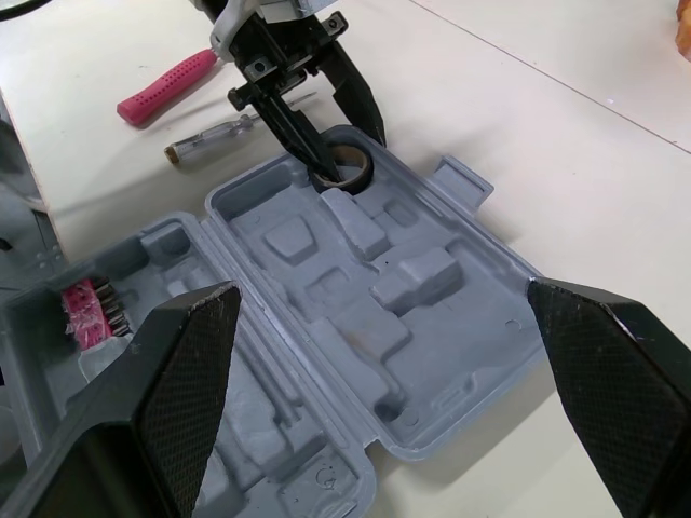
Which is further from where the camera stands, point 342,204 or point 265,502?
point 342,204

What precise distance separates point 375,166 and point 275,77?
85mm

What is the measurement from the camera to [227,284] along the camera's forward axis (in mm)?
101

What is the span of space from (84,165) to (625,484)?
37.4cm

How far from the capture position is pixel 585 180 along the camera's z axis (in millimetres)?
282

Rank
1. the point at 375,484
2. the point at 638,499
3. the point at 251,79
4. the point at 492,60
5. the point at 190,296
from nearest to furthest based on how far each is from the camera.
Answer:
the point at 638,499
the point at 190,296
the point at 375,484
the point at 251,79
the point at 492,60

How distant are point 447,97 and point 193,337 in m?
0.326

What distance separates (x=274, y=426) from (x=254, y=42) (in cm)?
21.0

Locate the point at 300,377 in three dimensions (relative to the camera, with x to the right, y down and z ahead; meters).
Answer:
(-0.022, 0.055, 0.198)

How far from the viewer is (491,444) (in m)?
0.190

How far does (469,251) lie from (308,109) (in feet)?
0.613

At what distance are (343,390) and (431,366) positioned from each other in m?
0.046

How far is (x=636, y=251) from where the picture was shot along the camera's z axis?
246mm

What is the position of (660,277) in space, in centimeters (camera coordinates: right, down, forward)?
(17.7, 1.0, 23.6)

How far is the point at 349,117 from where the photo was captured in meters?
0.299

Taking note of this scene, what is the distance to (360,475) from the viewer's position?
0.171 metres

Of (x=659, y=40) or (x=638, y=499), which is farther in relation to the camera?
(x=659, y=40)

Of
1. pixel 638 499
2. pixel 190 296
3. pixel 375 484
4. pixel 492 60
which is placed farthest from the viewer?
pixel 492 60

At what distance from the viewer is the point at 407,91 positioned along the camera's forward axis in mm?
351

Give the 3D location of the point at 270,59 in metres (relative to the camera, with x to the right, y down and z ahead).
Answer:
(-0.045, -0.119, 0.247)

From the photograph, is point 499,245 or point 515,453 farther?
point 499,245

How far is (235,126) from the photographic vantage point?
0.328 metres

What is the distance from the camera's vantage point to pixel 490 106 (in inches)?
13.18
